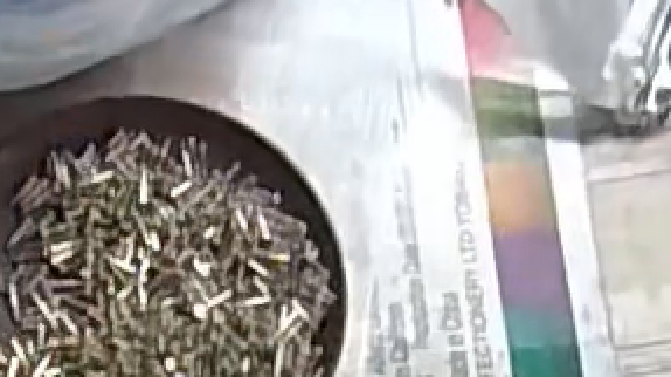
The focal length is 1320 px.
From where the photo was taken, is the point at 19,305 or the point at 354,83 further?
the point at 354,83

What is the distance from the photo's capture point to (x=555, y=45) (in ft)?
1.370

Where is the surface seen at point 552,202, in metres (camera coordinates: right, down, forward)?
(0.066, 0.004, 0.407)

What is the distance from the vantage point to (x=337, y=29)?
0.418m

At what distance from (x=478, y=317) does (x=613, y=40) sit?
0.311 feet

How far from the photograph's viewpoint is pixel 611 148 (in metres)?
0.415

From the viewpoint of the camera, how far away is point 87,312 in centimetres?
37.5

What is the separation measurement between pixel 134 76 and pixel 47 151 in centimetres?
3.9

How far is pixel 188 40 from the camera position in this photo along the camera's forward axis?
414mm

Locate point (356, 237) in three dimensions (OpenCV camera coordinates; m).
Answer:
(0.006, 0.015, 0.398)

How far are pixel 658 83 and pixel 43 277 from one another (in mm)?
194

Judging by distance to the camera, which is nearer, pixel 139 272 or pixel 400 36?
pixel 139 272

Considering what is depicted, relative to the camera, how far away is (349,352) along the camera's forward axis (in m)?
0.386

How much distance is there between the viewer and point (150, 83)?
0.409m

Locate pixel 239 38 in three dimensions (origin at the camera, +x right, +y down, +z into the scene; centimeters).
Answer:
(-3.0, -4.7, 41.5)

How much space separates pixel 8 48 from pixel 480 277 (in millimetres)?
154

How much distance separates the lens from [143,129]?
39.3 centimetres

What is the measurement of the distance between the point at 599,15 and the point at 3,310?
0.660ft

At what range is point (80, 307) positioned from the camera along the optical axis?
0.376 metres

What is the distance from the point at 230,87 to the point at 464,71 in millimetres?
74
